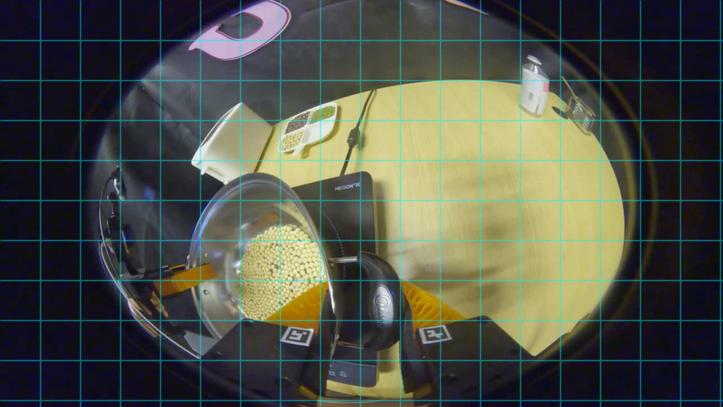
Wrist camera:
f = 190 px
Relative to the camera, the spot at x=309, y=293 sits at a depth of 11.3 centimetres.
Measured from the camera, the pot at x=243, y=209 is 22.1 centimetres away.
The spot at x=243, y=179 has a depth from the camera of 18.5 centimetres.
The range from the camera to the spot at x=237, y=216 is 22.7 centimetres.
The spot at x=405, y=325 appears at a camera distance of 7.7 centimetres.
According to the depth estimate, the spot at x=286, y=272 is 20.4 centimetres from the camera.
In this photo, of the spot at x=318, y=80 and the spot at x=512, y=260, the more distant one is the spot at x=318, y=80.
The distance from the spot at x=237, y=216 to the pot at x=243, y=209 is 2.1 centimetres.
